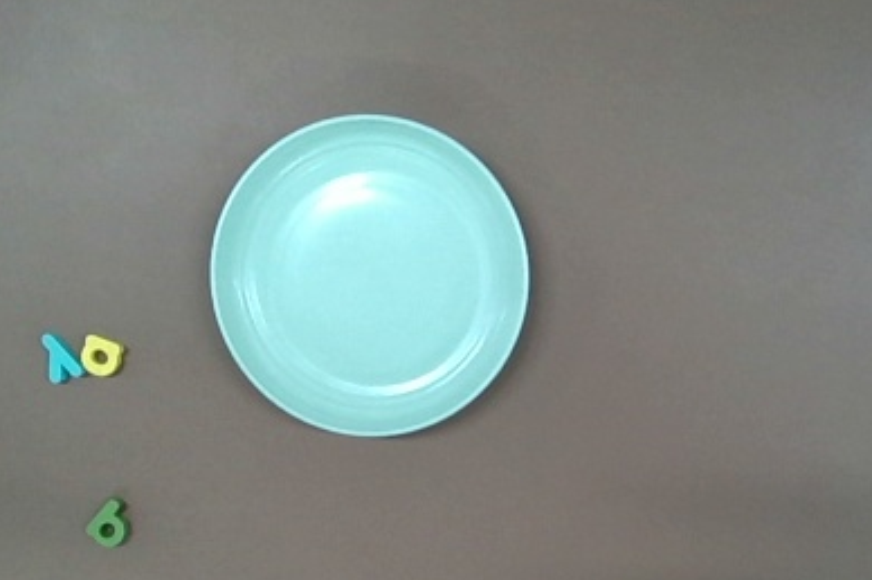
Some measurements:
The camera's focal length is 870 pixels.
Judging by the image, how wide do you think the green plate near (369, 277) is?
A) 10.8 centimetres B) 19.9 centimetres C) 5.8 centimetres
B
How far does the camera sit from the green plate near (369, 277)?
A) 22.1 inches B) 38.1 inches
A
